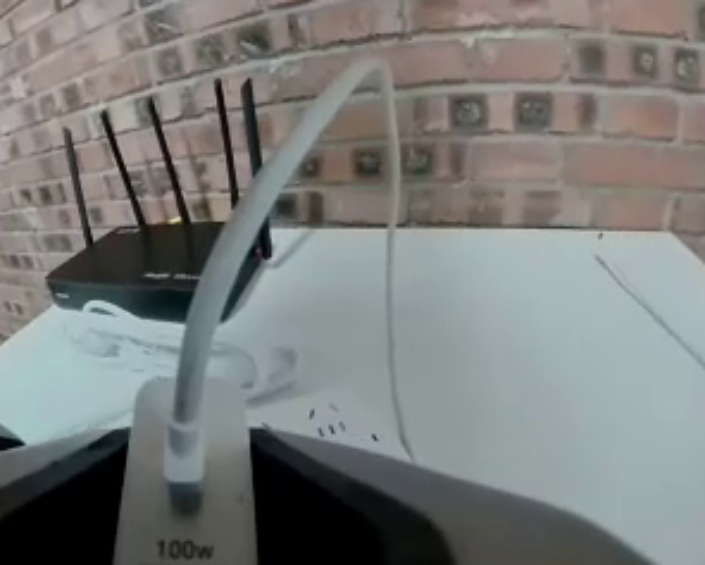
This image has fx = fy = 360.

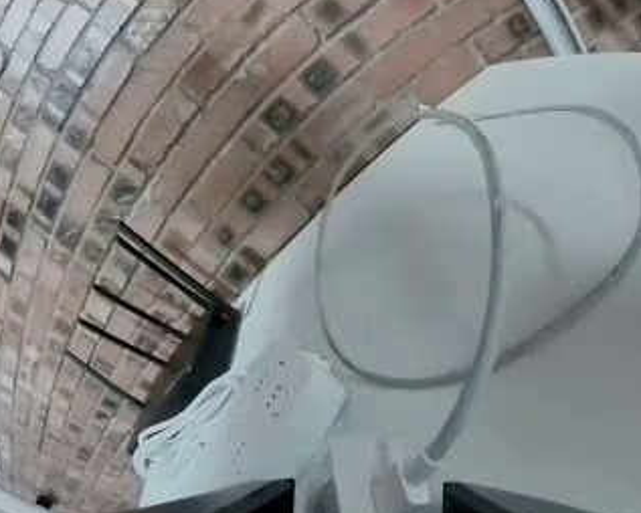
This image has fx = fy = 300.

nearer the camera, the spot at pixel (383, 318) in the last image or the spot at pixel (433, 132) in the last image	The spot at pixel (383, 318) in the last image
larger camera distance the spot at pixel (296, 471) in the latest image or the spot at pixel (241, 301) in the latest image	The spot at pixel (241, 301) in the latest image
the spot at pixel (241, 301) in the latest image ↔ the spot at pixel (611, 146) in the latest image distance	51.6 centimetres
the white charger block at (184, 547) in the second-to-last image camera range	6.4 centimetres
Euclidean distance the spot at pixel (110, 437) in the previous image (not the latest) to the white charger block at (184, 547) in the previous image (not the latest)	3.4 centimetres
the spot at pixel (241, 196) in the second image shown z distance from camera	50.8 centimetres
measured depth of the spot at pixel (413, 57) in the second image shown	42.4 centimetres
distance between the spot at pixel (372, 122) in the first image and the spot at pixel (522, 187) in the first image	20.4 centimetres
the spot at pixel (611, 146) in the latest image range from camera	13.2 centimetres
